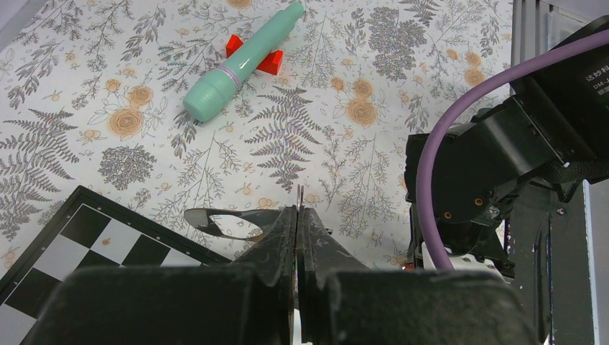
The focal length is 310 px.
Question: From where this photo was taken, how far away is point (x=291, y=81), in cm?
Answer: 44.7

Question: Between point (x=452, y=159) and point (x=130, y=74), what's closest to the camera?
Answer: point (x=452, y=159)

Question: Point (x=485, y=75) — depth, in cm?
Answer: 51.6

